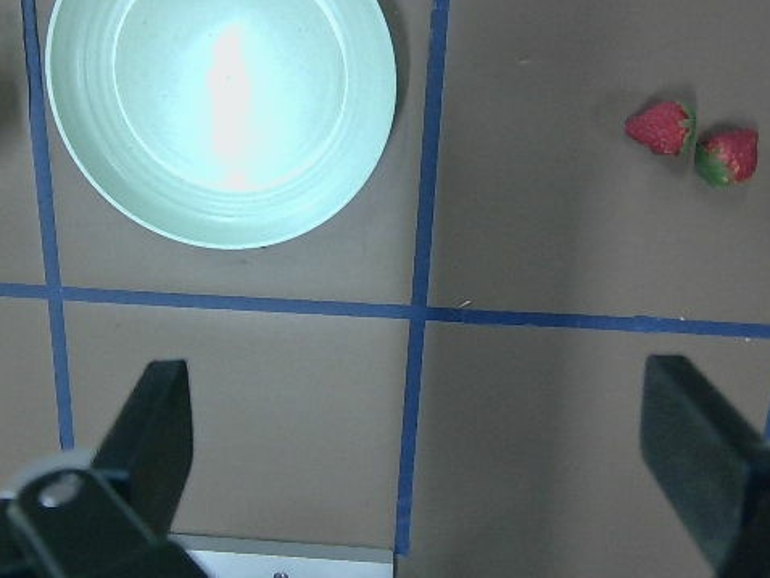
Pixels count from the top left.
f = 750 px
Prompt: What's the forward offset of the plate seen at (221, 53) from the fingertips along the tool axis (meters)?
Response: 0.290 meters

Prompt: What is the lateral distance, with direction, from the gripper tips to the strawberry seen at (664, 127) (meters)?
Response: right: 0.149 meters

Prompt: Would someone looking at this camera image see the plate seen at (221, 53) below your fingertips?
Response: nope

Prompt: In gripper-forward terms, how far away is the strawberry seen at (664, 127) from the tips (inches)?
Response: 10.5 inches

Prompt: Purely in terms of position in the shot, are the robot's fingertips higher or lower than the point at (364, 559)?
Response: higher

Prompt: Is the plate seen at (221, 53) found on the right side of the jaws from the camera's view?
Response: nope

